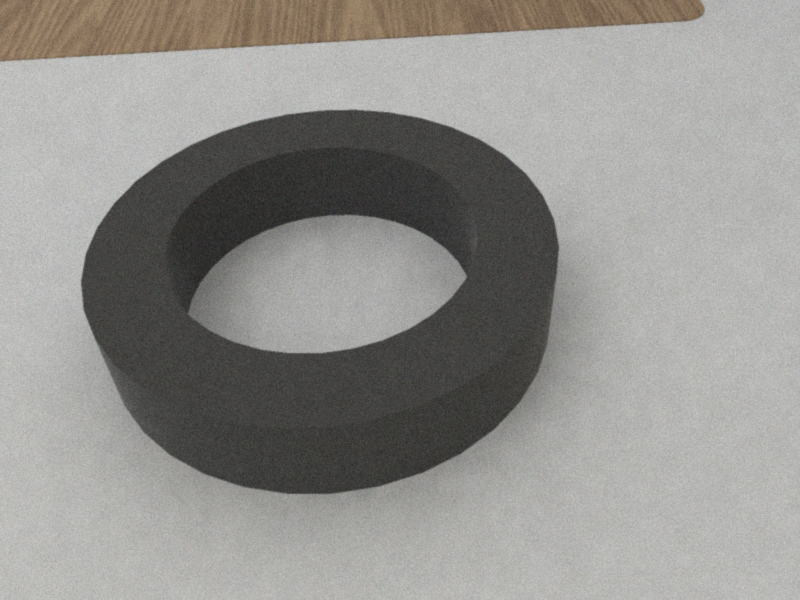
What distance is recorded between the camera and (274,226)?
0.242m

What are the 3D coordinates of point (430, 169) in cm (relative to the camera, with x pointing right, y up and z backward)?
(0.8, 3.5, -21.9)

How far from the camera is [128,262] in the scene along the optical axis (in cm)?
19.7

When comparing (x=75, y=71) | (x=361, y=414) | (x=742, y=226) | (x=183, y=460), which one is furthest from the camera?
(x=75, y=71)

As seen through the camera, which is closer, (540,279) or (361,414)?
(361,414)

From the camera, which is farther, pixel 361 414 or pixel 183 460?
pixel 183 460

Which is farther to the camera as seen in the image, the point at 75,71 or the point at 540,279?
the point at 75,71

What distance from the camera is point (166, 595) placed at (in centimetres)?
16.2

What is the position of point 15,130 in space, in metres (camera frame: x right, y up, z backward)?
(-0.133, 0.059, -0.284)

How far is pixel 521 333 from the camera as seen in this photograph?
0.176 metres

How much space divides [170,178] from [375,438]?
9.9cm

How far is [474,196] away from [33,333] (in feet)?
0.395

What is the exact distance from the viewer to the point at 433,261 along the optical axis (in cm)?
22.9

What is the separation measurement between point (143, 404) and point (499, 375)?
3.01 inches

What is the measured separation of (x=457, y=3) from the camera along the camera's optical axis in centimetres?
33.9

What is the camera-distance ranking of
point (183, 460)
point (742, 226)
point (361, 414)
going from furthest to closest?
point (742, 226) → point (183, 460) → point (361, 414)

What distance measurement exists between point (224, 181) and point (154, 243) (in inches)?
1.16

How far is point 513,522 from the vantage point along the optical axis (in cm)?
17.1

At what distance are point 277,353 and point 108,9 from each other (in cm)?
23.9

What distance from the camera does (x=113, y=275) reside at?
0.636 ft

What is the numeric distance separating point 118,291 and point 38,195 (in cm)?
8.8

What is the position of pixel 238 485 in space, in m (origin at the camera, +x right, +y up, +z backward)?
(-0.035, -0.041, -0.180)

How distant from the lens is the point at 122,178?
0.262 meters
